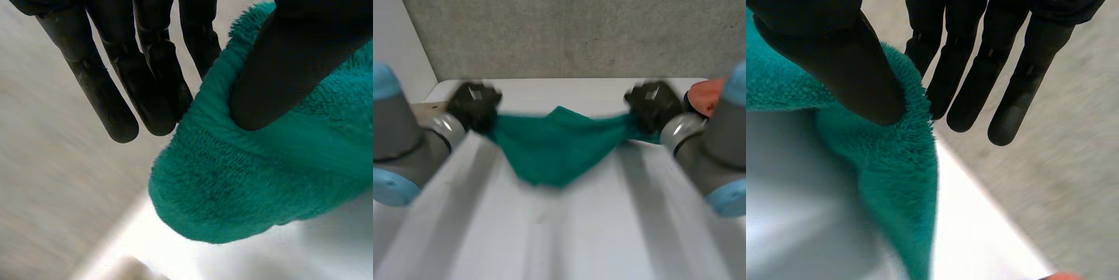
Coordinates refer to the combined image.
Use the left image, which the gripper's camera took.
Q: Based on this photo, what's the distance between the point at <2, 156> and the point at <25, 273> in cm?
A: It's about 26.8 cm.
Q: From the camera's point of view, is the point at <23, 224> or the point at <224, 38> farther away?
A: That's the point at <224, 38>.
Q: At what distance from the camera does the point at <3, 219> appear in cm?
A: About 53.1 cm.
